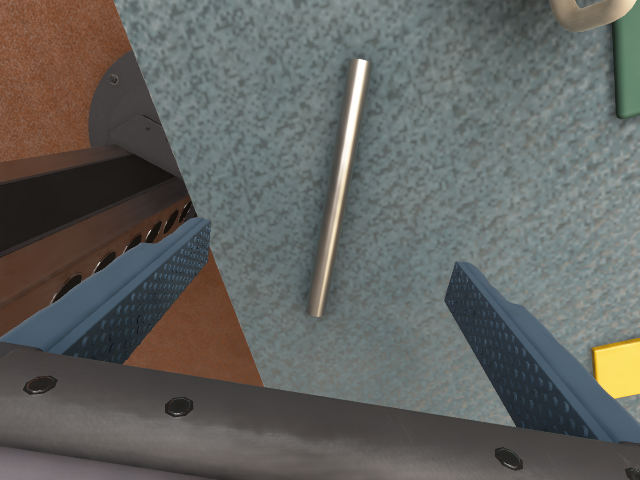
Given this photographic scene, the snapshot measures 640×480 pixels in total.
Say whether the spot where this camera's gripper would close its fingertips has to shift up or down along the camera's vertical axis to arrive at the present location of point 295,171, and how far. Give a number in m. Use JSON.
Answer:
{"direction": "up", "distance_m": 0.060}

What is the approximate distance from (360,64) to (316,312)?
17.4 cm

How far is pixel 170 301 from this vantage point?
0.161 metres

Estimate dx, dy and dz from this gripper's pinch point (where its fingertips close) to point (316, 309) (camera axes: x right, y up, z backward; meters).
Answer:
(-0.008, -0.041, -0.086)

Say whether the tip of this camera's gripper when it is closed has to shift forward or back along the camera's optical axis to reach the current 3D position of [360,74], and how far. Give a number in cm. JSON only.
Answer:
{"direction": "forward", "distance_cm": 3.3}

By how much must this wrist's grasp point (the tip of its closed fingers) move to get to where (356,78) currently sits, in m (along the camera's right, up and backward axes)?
(0.017, 0.111, -0.034)

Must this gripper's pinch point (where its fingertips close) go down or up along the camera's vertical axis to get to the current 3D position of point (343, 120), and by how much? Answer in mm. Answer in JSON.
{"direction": "up", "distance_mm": 88}

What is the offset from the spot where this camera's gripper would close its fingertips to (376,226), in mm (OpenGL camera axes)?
(36, 21, -81)

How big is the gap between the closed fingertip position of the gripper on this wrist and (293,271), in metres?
0.098

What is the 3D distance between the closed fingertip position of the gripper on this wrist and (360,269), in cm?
9.6

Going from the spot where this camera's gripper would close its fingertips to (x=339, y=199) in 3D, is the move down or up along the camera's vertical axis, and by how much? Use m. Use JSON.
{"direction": "up", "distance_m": 0.039}

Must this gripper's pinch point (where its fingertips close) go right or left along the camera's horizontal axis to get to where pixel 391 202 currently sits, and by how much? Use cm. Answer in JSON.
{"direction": "right", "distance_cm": 4.6}

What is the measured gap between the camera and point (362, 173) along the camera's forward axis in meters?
0.276

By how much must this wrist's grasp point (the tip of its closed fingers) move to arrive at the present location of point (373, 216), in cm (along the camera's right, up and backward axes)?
(3.4, 2.8, -7.8)

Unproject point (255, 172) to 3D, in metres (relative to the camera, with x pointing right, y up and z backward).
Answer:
(-0.046, 0.048, -0.278)

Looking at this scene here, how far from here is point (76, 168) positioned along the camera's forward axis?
691 millimetres

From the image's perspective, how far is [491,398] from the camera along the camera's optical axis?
334 millimetres

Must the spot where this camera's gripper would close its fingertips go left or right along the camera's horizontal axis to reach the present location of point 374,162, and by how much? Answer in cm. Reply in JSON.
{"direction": "right", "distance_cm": 3.3}
